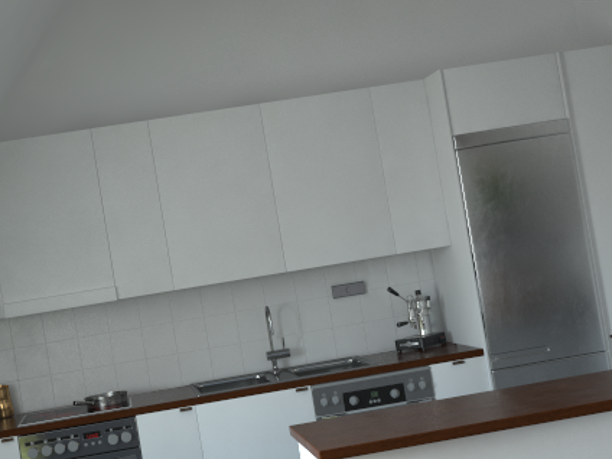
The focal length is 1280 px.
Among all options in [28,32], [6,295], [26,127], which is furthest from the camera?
[26,127]

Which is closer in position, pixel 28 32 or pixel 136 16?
pixel 28 32

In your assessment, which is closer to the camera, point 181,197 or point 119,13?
point 181,197

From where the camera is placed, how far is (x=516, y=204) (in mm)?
6631

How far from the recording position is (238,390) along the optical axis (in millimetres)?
6418

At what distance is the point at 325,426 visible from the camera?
4.65 meters

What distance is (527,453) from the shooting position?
4267mm

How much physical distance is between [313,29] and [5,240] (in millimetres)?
2137

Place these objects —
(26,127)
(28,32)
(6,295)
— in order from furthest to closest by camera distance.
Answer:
(26,127) > (6,295) > (28,32)

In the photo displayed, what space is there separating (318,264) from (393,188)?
576mm

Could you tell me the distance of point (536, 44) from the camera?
750cm

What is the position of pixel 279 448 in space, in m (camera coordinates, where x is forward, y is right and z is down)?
(6.43, -0.14, 1.10)

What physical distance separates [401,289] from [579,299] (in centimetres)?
108

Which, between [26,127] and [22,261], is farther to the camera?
[26,127]

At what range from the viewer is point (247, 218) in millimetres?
6743

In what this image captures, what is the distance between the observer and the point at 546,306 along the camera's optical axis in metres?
6.63

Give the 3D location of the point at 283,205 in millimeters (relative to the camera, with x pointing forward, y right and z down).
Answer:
(6771, -120, -126)

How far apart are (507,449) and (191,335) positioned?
3155 millimetres

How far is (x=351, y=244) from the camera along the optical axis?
6819 mm

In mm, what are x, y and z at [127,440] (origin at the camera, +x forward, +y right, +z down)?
(6298, -882, 1045)

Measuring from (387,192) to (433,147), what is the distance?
350 mm

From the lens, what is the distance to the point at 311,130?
6.81 meters

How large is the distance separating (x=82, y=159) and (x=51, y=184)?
0.21m
